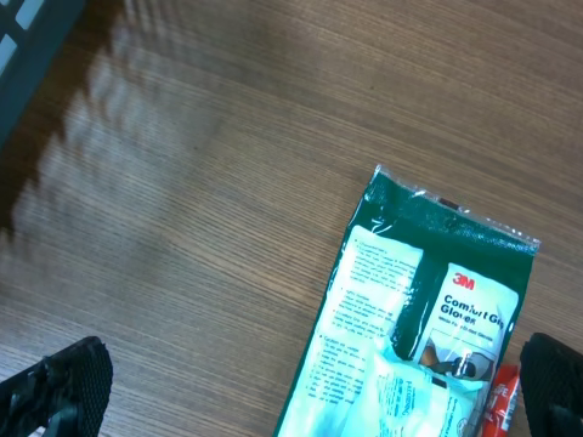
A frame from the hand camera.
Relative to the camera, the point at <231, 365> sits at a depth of 26 cm.
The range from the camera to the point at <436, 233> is 27 cm.
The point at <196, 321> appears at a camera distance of 27 cm.
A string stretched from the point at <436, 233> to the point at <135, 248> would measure 21 cm.
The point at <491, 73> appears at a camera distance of 31 cm.
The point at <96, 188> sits 28 cm from the camera.
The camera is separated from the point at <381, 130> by 30 cm.
